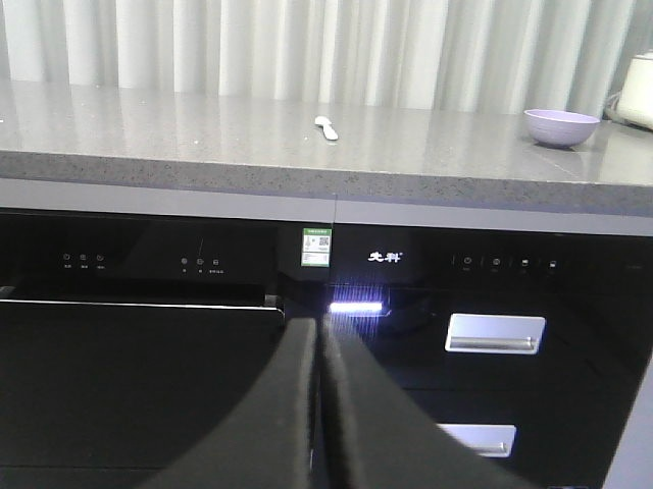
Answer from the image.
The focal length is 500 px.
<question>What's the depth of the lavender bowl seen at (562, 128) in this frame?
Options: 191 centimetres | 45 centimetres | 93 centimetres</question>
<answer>93 centimetres</answer>
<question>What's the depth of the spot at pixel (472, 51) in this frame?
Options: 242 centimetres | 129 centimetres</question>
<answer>129 centimetres</answer>
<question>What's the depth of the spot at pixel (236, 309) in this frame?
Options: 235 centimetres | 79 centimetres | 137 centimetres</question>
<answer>79 centimetres</answer>
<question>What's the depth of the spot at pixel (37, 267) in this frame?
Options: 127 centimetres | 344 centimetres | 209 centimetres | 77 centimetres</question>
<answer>77 centimetres</answer>
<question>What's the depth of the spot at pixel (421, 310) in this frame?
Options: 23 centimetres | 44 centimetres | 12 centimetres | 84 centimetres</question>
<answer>84 centimetres</answer>
